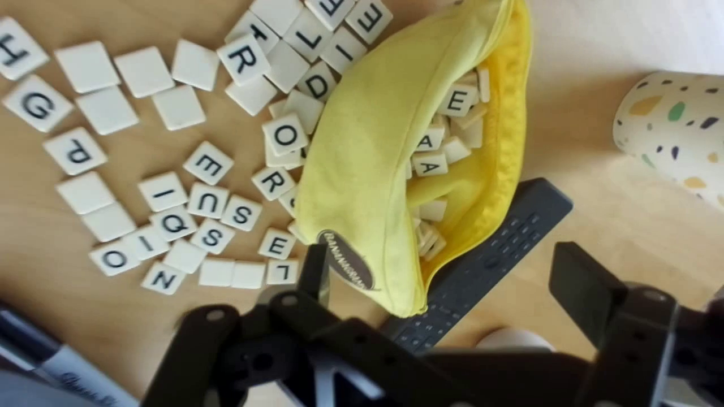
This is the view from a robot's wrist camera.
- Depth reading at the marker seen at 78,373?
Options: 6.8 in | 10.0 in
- 10.0 in
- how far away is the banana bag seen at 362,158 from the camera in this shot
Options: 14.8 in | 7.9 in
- 7.9 in
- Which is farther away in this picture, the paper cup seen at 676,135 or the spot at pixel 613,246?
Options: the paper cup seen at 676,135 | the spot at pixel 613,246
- the spot at pixel 613,246
